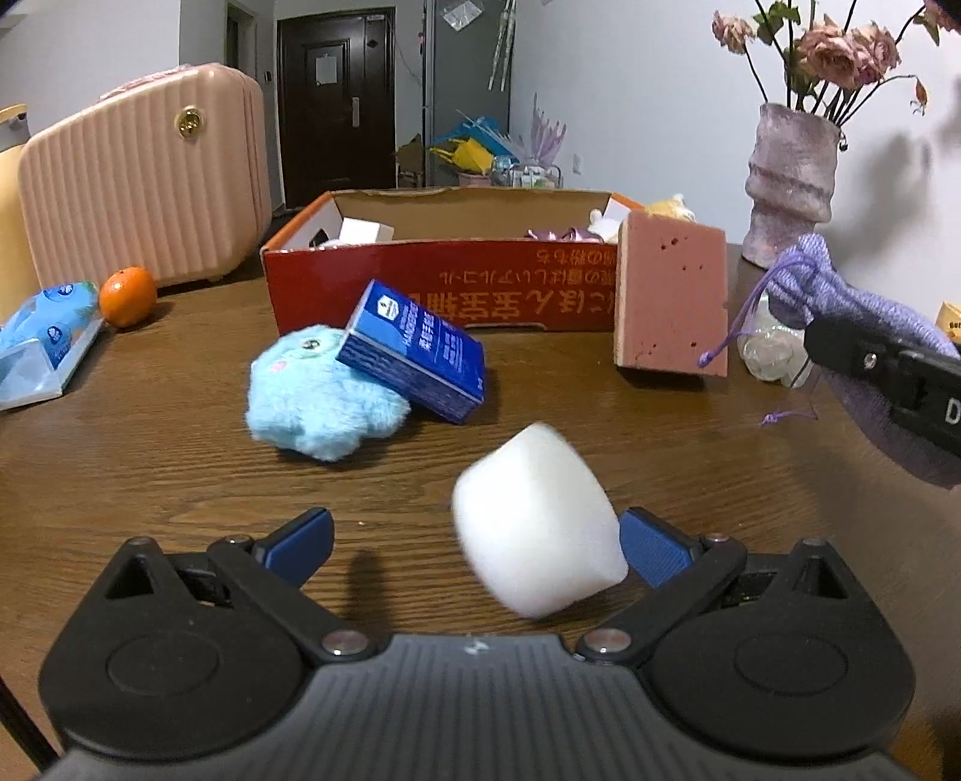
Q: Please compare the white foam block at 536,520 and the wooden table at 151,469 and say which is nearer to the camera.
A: The white foam block
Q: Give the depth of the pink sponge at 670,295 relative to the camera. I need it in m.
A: Approx. 0.254 metres
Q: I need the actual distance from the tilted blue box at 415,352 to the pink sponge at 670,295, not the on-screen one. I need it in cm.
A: Approx. 16.0 centimetres
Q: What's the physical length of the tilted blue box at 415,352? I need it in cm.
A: Approx. 7.6 centimetres
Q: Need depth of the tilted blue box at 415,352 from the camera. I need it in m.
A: Approx. 0.210 metres
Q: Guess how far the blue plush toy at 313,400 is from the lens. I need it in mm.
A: Approx. 198 millimetres
